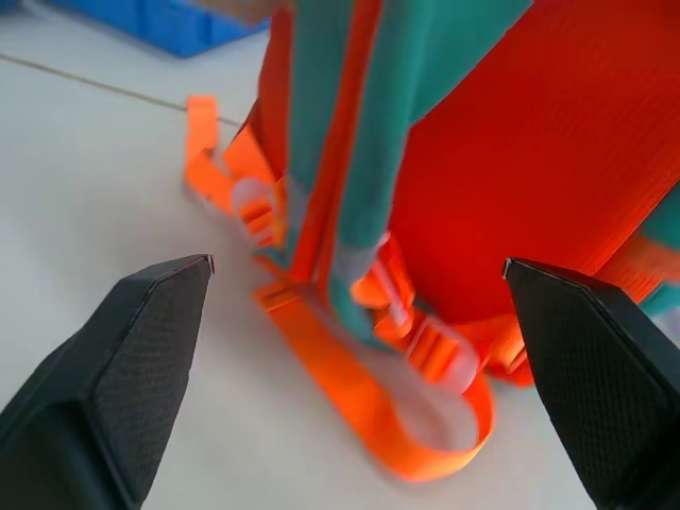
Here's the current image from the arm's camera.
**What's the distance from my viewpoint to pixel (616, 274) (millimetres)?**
It's 134 millimetres away.

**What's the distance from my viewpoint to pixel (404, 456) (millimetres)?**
It's 169 millimetres away.

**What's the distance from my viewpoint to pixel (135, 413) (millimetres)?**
It's 63 millimetres away.

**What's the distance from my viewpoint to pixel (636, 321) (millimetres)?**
It's 65 millimetres away.

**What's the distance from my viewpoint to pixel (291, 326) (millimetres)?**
It's 209 millimetres away.

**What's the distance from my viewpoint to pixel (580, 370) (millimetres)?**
It's 70 millimetres away.

